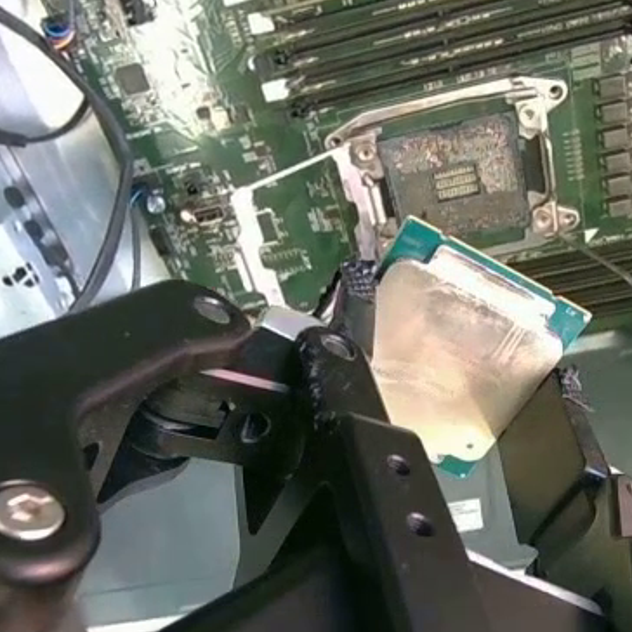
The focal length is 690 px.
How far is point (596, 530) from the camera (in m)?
0.112
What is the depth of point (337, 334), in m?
0.120
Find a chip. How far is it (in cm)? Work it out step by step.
Location: (454, 176)
Endpoints: (390, 190), (522, 169)
Size in the image = sqrt((522 - 390)^2 + (190 - 169)^2) = 134 px
Real size ≈ 5.8 cm
Distance = focal length * real size / size in the image = 690 * 5.8 / 134 = 29.9 cm
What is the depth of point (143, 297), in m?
0.098
